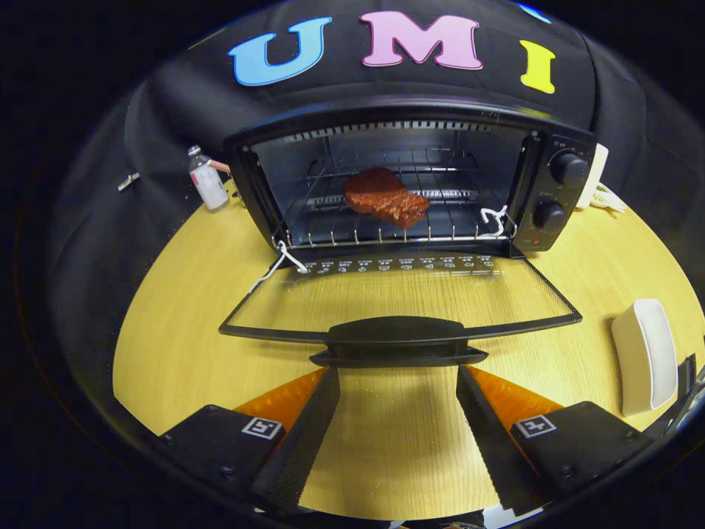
### Quick one: depth of the spot at pixel [332, 378]?
About 0.133 metres

### Quick one: depth of the spot at pixel [460, 430]?
About 0.140 metres

### Quick one: depth of the spot at pixel [510, 418]?
About 0.063 metres

### Quick one: depth of the spot at pixel [365, 377]?
About 0.198 metres

### Quick one: depth of the spot at pixel [429, 405]?
About 0.165 metres

